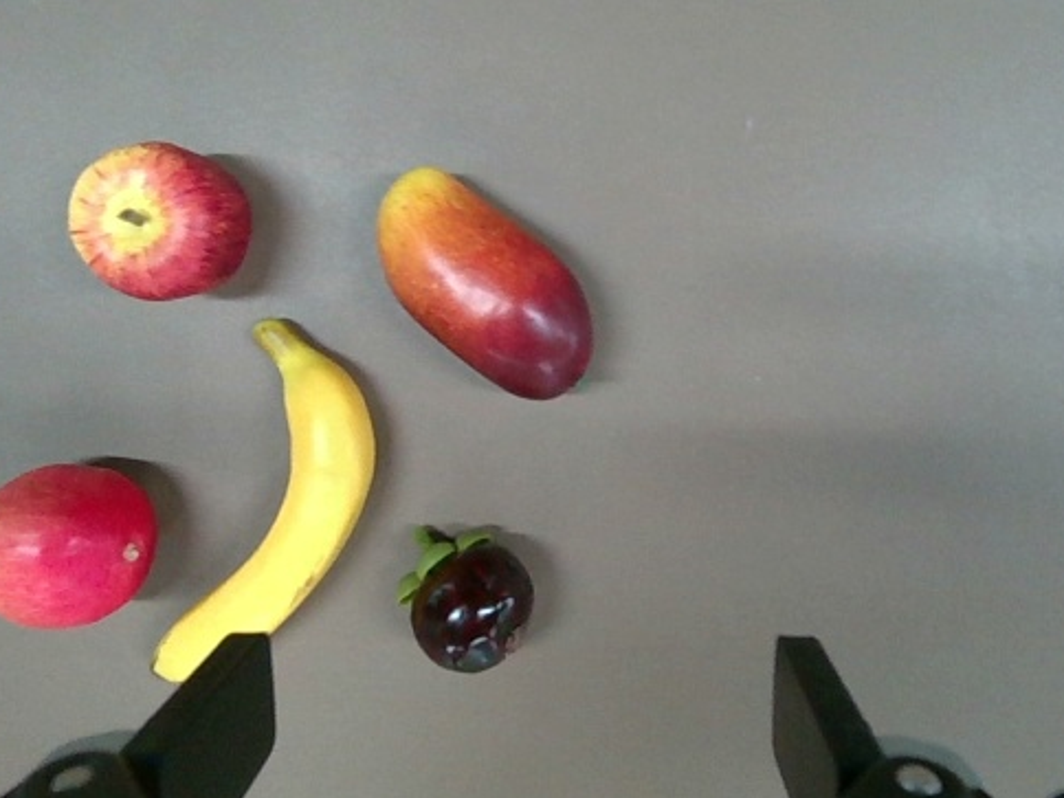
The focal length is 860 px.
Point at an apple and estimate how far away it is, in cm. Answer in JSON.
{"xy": [161, 218], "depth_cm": 36.1}
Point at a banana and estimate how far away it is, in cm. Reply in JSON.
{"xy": [328, 414], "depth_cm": 40.1}
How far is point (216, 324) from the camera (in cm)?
42.9
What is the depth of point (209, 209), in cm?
36.6
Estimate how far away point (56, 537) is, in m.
0.38
